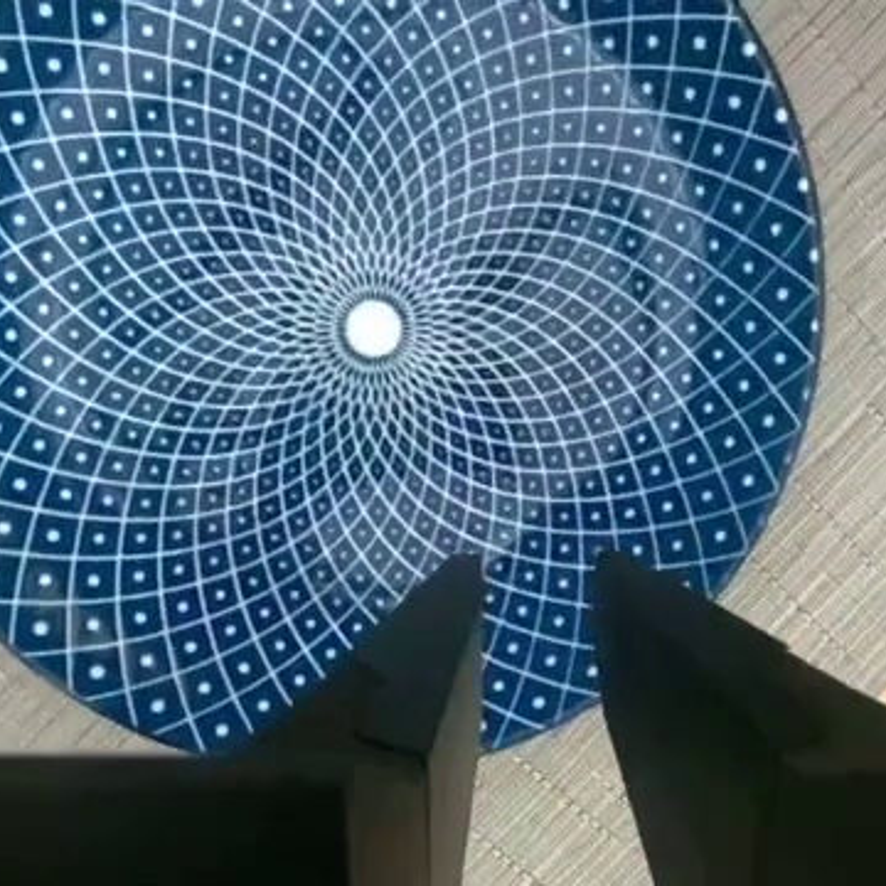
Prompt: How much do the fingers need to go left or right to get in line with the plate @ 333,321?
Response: left by 3.9 centimeters

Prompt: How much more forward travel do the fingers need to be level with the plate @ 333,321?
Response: approx. 9.1 centimeters

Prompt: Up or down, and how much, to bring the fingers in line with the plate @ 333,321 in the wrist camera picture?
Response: up by 1.7 centimeters

